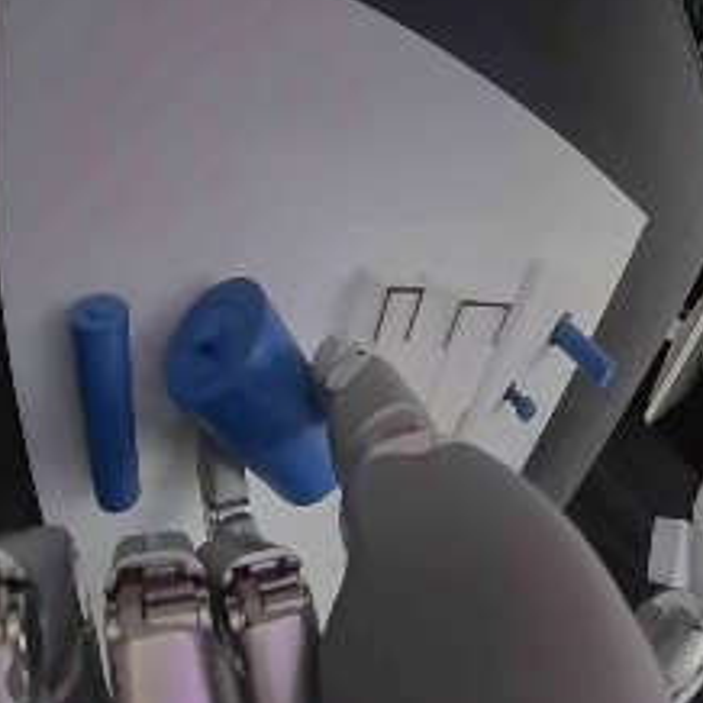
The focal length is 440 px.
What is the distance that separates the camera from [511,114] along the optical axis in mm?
169

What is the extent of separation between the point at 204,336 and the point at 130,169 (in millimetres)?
39

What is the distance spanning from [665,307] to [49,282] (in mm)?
671

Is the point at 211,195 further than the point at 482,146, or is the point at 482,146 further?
the point at 482,146

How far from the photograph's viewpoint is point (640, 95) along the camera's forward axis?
22.7 centimetres

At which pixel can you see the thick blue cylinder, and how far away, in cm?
(259, 385), 11.1 cm

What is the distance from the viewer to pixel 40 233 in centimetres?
8.6

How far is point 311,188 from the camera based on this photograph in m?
0.130

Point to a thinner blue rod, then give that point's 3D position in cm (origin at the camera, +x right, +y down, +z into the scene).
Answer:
[101,395], at (-6.2, 0.6, 9.7)

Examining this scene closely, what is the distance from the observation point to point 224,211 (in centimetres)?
11.6

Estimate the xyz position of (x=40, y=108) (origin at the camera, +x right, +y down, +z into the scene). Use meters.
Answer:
(-0.064, -0.045, 0.076)

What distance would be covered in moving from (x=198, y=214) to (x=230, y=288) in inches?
0.72

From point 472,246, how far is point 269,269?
9.7 centimetres

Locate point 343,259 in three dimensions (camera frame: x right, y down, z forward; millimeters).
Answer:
(-3, -25, 149)

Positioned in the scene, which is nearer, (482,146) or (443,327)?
(482,146)

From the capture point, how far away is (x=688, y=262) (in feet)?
1.619

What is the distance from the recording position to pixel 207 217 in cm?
11.3

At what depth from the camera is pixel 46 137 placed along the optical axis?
79 millimetres

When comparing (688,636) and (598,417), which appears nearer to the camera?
(688,636)
